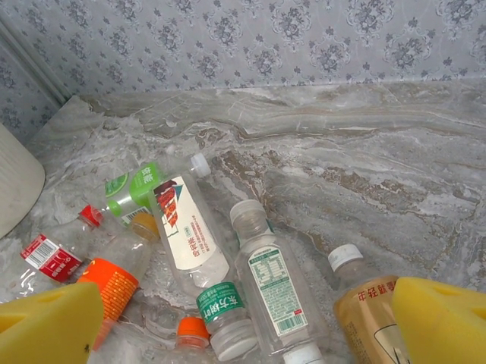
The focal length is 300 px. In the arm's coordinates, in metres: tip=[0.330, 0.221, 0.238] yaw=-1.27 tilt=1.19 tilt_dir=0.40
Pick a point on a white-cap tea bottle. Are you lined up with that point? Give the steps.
White-cap tea bottle: at (368, 302)
Going straight down, the gripper lands: below the image
Offset right in the image ≈ 0.056 m
Offset up in the image ≈ 0.044 m
Image right, in the arm's axes = (cos(yaw), sin(yaw)) = (cos(-1.27), sin(-1.27)) = (0.296, -0.955)
Image up, in the arm's axes = (-sin(yaw), cos(yaw)) = (0.955, 0.296)
Move = offset right × image right + offset up × image up = 0.056 × (0.296, -0.955) + 0.044 × (0.955, 0.296) = (0.059, -0.040) m
Goal = tip + move = (0.330, 0.221) + (0.059, -0.040) = (0.389, 0.181) m
Distance to move = √(0.059² + (-0.040)²) = 0.071 m
Lined up (within 0.02 m)? 0.071 ≥ 0.02, so no
